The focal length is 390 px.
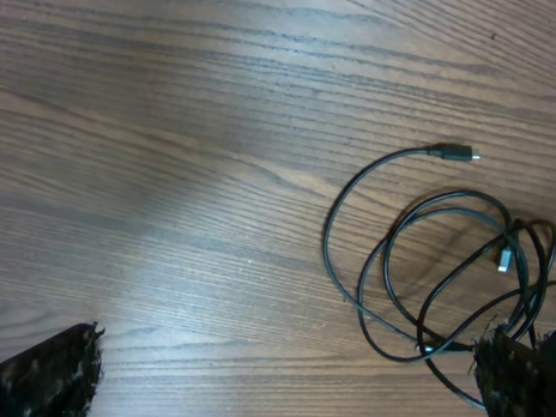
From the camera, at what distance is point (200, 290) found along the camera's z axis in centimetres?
32.6

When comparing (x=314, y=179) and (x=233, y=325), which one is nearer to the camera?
(x=314, y=179)

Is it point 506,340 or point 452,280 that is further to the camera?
point 452,280

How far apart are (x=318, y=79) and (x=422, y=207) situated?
0.444 ft

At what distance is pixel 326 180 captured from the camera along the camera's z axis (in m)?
0.31

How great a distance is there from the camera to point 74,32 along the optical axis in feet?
0.81

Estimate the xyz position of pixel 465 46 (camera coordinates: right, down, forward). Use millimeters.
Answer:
(140, -121, 283)

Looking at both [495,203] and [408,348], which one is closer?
[495,203]

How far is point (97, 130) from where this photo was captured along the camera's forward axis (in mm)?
269

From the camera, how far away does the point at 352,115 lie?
0.952 feet

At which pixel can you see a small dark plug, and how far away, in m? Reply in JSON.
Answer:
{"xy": [454, 151], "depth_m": 0.298}

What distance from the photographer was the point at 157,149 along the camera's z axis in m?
0.28

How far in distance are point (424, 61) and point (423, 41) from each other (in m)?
0.01

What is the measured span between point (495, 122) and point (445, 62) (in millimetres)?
69

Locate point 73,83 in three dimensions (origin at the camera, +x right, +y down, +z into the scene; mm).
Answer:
(-132, -81, 256)

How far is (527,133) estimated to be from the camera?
12.46 inches

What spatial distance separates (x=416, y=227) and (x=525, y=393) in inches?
10.64

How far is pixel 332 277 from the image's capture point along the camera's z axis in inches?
12.99
